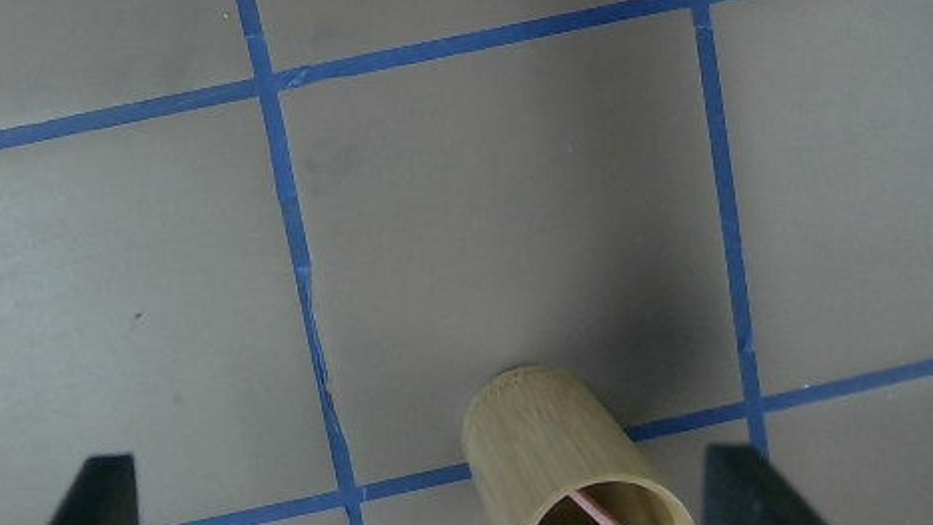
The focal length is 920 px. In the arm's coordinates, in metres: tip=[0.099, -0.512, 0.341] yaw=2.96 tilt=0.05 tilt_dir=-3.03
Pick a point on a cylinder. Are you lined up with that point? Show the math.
Cylinder: at (538, 436)
Going straight down, the gripper lands at: (340, 192)
Gap right in the image ~ 0.092 m
Gap up in the image ~ -0.111 m
Image right, in the arm's axes = (cos(yaw), sin(yaw)) = (cos(2.96), sin(2.96)) = (-0.984, 0.181)
Image up, in the arm's axes = (-sin(yaw), cos(yaw)) = (-0.181, -0.984)
Move = gap right * image right + gap up * image up = 0.092 * (-0.984, 0.181) + (-0.111) * (-0.181, -0.984) = (-0.070, 0.126) m
Target = tip + move = (0.099, -0.512) + (-0.070, 0.126) = (0.029, -0.386) m
Distance to move = sqrt((-0.070)**2 + 0.126**2) = 0.144 m
Lined up (within 0.02 m)? 0.144 >= 0.02, so no
